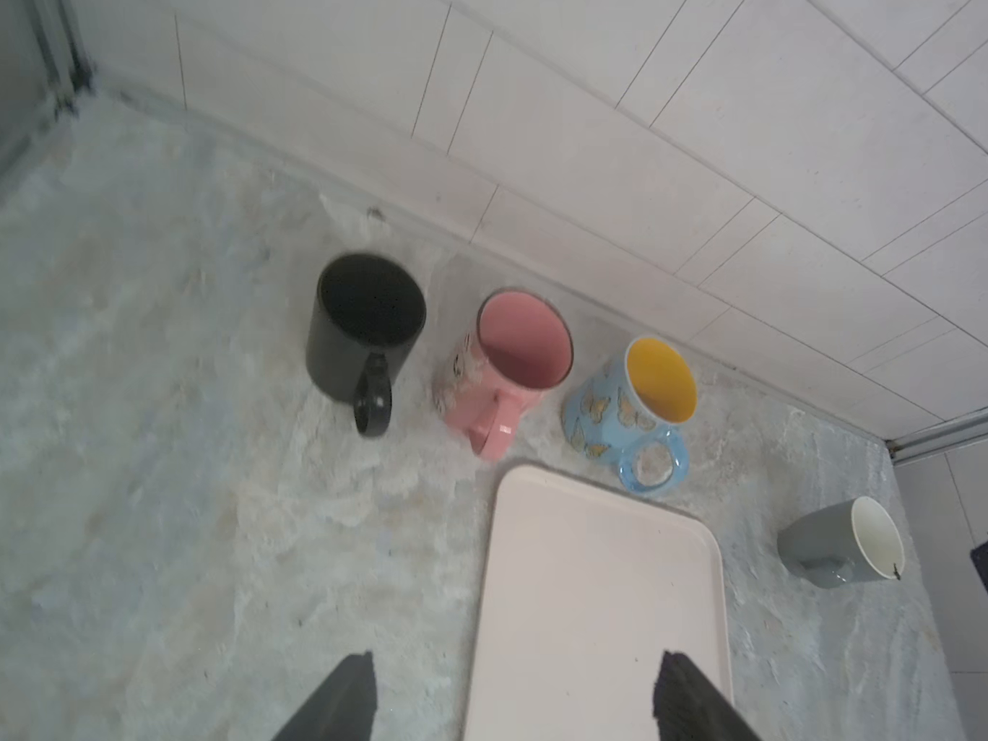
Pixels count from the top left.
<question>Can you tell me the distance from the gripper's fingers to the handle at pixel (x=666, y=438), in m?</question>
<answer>Close to 0.37 m.</answer>
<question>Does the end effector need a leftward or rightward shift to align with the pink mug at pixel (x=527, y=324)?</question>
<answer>I'm going with right.</answer>
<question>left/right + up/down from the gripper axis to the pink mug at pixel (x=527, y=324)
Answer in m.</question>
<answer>It's 0.01 m right and 0.05 m down.</answer>
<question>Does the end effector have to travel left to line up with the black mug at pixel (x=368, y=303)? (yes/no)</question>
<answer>yes</answer>
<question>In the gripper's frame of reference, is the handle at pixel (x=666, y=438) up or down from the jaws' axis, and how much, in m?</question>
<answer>You'd move 0.14 m down.</answer>
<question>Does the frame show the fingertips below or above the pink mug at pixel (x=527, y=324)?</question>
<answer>In the frame, the fingertips are below the pink mug at pixel (x=527, y=324).</answer>
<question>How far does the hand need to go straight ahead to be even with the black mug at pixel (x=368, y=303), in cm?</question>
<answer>Close to 34 cm.</answer>
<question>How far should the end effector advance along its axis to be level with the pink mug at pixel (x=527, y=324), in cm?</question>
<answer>Approx. 34 cm.</answer>
